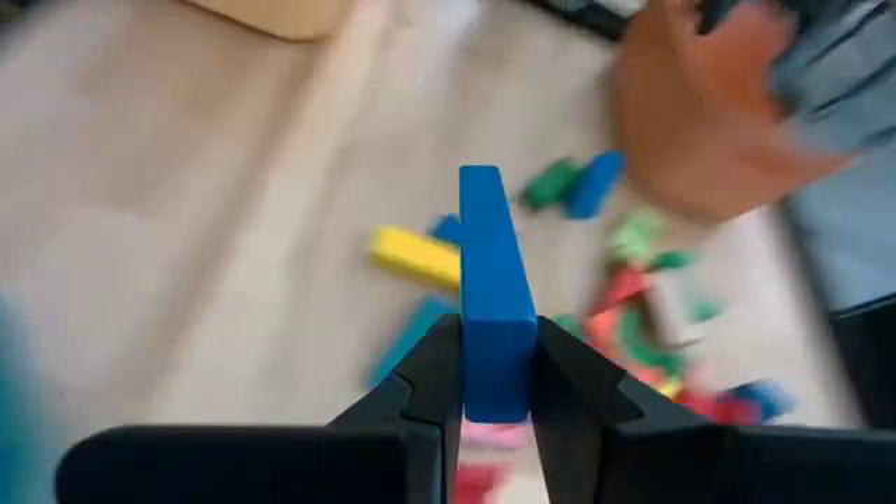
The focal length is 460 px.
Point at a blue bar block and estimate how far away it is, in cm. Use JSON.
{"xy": [490, 254], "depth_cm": 11.2}
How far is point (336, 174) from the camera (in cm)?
34.3
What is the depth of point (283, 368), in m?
0.260
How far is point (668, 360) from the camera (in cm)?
33.5
